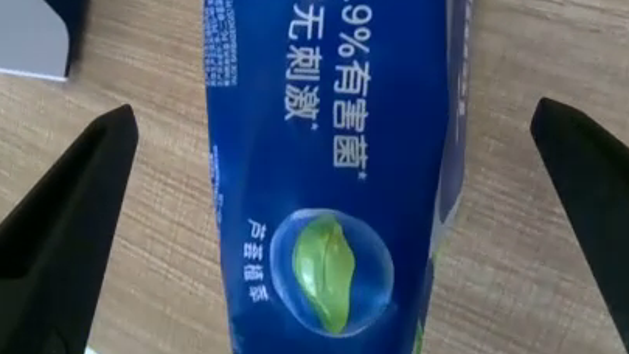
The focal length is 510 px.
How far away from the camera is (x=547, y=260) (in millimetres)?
180

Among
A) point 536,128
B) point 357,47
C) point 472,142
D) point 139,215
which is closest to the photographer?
point 357,47

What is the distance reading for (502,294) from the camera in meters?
0.187

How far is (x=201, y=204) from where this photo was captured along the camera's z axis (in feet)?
0.757

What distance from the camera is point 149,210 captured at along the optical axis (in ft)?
0.797

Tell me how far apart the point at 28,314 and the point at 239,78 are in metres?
0.059

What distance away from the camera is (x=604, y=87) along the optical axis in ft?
0.546

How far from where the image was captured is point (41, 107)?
0.861 ft

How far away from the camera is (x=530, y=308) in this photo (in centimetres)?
18.4

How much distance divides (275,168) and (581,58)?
0.121 metres

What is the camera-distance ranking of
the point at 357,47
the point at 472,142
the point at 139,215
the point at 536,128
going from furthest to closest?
1. the point at 139,215
2. the point at 472,142
3. the point at 536,128
4. the point at 357,47

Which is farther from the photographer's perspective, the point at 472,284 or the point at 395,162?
the point at 472,284

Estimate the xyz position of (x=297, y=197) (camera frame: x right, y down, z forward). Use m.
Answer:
(-0.003, 0.004, 0.103)

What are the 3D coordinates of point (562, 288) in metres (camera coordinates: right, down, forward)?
(0.085, 0.038, 0.180)

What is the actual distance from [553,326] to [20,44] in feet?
0.795

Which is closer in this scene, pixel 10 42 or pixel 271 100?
pixel 271 100

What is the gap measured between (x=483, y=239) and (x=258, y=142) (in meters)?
0.113

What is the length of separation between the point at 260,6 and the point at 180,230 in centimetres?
15.5

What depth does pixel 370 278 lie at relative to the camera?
10.3 cm

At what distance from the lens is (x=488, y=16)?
0.177 meters

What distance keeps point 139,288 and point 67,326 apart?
175 millimetres

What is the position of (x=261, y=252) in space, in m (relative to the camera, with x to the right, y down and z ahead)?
(-0.011, 0.015, 0.106)
